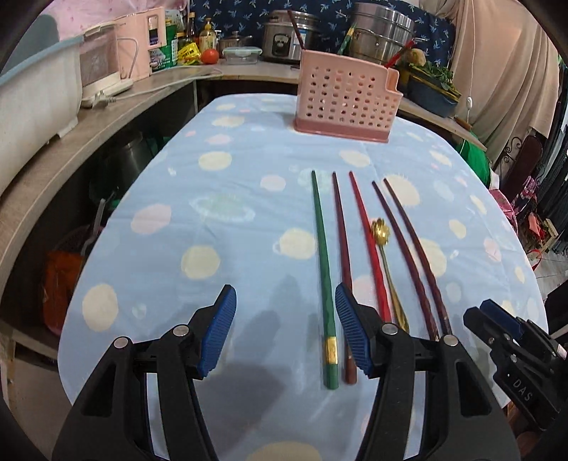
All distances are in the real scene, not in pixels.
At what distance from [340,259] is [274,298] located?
71 mm

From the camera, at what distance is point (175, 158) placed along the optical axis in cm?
27.2

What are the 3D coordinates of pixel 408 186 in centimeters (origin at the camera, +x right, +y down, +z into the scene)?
(18.1, -6.3, 27.9)

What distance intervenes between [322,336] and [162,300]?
5.09 inches

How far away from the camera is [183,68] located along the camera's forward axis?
0.488 m

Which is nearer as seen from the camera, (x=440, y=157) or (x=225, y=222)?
(x=225, y=222)

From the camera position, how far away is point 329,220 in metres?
0.222

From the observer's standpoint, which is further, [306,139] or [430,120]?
[430,120]

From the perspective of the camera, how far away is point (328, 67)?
0.856ft

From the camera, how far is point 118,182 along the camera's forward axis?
16.89 inches

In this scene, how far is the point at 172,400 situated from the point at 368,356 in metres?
0.067

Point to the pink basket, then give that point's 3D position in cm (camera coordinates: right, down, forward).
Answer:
(346,101), at (10.1, -21.2, 30.4)

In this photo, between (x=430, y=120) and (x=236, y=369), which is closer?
(x=236, y=369)

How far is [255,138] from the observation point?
32.2cm

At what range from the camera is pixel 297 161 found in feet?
0.934

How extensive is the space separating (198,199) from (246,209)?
0.182 ft

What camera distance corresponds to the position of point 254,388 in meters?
0.118

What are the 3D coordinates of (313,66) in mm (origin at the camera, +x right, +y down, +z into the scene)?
(45, -249, 263)
